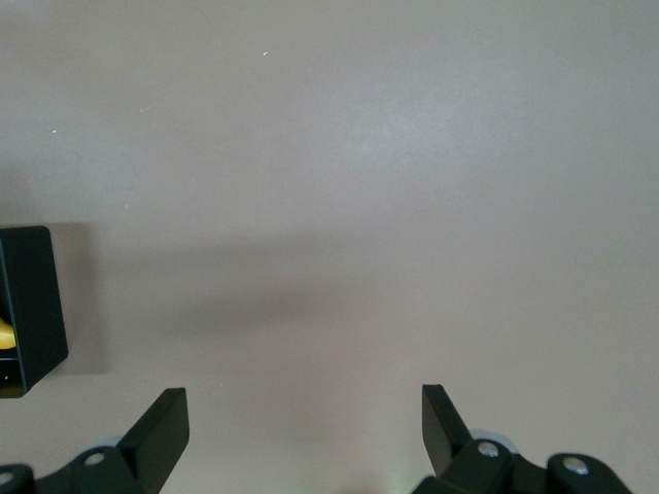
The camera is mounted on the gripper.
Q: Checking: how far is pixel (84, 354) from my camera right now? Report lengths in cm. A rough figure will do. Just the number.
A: 66
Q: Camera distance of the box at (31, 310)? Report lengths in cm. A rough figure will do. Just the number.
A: 56
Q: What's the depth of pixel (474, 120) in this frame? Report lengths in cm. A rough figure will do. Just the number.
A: 57
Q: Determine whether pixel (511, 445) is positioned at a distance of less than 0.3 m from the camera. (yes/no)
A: No
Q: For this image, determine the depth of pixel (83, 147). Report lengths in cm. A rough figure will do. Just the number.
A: 60
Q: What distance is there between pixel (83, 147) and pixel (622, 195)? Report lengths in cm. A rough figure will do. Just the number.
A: 80
